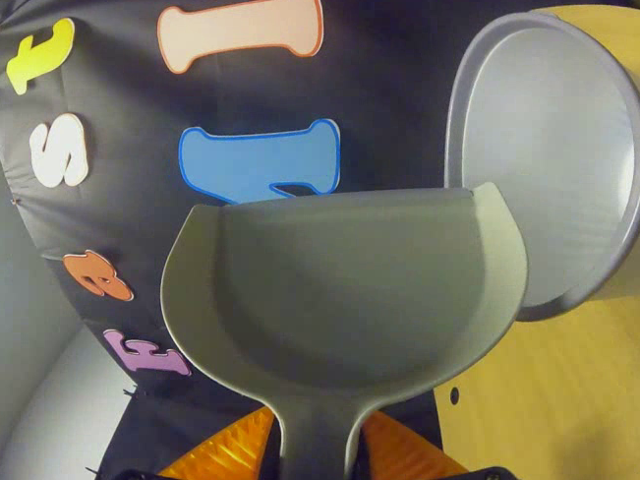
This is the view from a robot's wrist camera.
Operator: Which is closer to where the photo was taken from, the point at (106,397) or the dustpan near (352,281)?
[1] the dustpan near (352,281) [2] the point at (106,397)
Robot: 1
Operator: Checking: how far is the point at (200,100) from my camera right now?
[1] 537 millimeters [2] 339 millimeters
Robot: 1
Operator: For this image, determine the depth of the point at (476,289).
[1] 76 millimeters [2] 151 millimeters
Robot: 2
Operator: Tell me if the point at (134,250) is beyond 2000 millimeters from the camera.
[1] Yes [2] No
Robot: 2
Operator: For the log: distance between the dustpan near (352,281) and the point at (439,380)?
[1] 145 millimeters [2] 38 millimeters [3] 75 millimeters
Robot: 3
